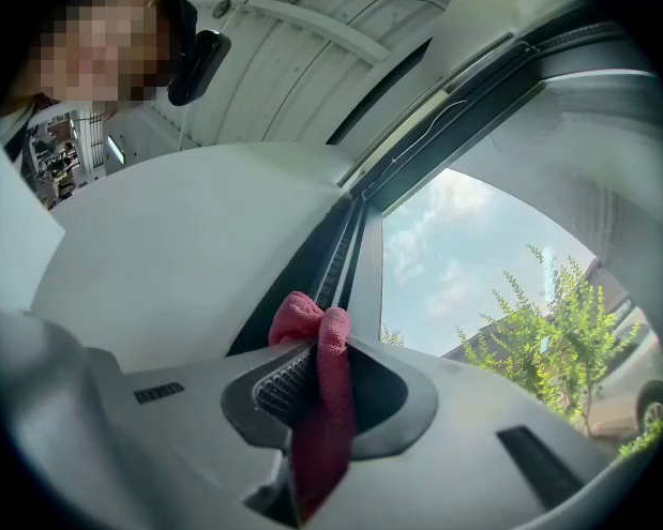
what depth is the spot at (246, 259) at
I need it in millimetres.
about 164 mm
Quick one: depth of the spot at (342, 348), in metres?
about 0.093 m
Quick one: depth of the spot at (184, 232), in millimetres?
about 128 mm
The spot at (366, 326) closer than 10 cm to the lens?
no
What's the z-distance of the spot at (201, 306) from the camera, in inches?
about 4.5 in
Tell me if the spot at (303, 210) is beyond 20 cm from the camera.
yes
